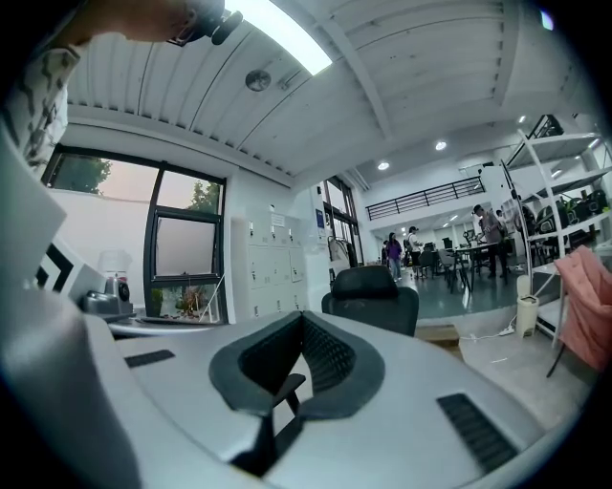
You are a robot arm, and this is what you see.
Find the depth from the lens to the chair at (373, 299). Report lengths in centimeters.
68.8 centimeters

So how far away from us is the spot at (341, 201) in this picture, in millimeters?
5009 millimeters

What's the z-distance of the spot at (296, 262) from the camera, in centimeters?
190.4 centimeters

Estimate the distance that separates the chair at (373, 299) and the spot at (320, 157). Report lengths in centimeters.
232.3 centimeters

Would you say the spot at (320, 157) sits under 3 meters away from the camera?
yes

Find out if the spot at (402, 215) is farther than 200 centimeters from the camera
yes

